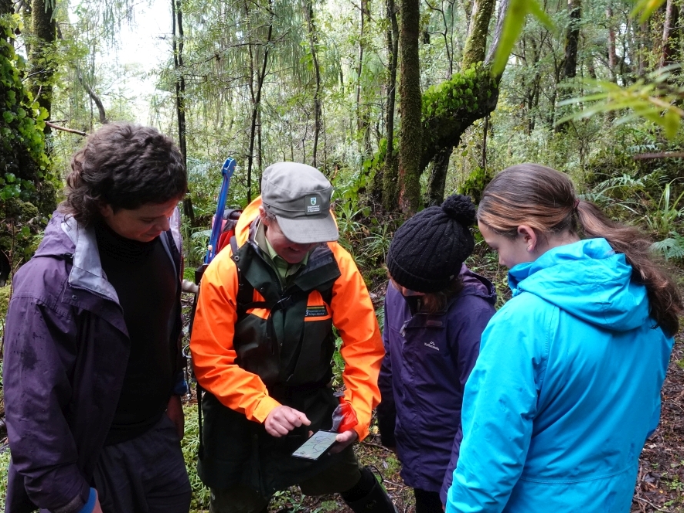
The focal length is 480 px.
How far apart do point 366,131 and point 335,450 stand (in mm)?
6609

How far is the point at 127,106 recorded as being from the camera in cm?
1671

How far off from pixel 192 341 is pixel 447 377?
1.16 m

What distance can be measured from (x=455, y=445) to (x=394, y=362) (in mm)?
501

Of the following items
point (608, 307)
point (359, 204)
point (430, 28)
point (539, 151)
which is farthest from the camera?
point (430, 28)

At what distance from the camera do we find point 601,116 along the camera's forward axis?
30.7 ft

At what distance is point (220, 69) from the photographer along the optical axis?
648 cm

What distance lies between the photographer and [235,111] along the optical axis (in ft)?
24.7

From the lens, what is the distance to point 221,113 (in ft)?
23.8

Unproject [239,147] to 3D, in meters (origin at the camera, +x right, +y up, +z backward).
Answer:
(-1.55, 1.65, -7.25)

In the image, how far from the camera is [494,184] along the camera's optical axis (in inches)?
72.1

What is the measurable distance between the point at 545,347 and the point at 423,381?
877 millimetres

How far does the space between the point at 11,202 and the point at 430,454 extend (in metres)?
5.70

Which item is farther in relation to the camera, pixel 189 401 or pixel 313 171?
pixel 189 401

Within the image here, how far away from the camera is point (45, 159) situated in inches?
247

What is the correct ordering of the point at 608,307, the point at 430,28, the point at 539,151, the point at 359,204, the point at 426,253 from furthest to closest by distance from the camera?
the point at 430,28
the point at 539,151
the point at 359,204
the point at 426,253
the point at 608,307

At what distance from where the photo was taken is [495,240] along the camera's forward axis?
180 cm

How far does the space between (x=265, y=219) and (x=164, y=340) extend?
0.70 metres

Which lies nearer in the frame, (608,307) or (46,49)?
(608,307)

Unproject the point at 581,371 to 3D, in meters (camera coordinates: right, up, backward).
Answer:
(0.71, -0.34, -1.44)

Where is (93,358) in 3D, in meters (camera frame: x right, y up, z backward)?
(-0.90, -0.37, -1.71)

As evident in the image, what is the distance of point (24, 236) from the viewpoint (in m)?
5.31

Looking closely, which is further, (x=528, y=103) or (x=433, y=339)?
(x=528, y=103)
